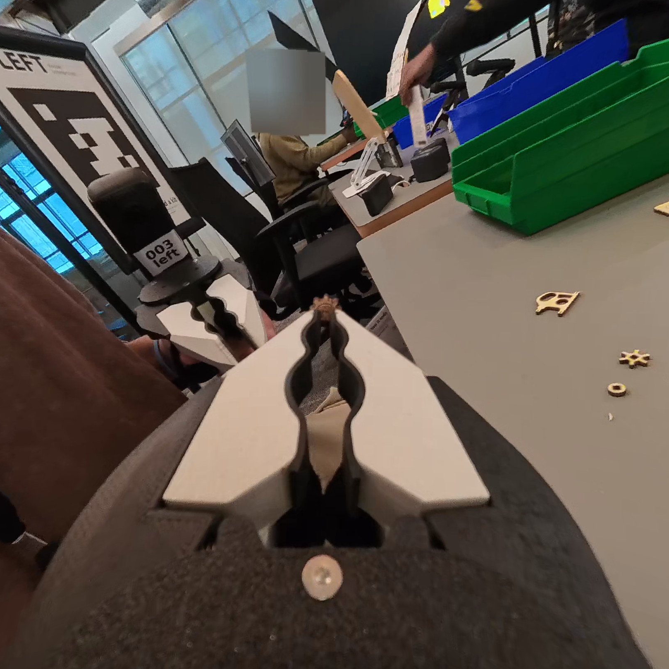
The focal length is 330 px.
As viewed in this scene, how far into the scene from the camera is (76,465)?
0.23m

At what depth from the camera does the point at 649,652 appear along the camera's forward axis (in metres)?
0.13

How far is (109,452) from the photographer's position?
0.27 metres

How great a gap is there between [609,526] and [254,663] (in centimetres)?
19.8

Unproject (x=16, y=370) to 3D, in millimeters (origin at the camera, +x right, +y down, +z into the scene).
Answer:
(-226, 26, 232)

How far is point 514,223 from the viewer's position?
41.3 cm

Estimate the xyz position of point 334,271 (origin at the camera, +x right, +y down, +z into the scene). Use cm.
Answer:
(-0.2, -22.6, 122.4)

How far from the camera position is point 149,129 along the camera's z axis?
14.640 ft

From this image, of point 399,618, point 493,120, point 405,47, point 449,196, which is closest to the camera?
point 399,618

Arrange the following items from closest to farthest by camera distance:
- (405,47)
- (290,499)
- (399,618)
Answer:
1. (399,618)
2. (290,499)
3. (405,47)

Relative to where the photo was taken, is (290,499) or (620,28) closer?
(290,499)

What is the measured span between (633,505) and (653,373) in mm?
95

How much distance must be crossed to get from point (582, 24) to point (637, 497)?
131.3cm

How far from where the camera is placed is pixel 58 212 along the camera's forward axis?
469.1 cm

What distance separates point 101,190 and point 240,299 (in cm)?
12.1

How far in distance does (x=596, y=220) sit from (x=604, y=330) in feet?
0.65

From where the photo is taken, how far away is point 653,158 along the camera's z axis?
15.14 inches

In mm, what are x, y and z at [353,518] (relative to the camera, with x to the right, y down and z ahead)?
(13, 134, 236)

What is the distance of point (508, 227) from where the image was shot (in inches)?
18.64

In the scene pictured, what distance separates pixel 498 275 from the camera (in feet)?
1.27

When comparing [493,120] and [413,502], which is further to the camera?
[493,120]

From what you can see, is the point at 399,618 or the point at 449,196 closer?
the point at 399,618

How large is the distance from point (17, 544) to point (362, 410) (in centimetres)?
23.4
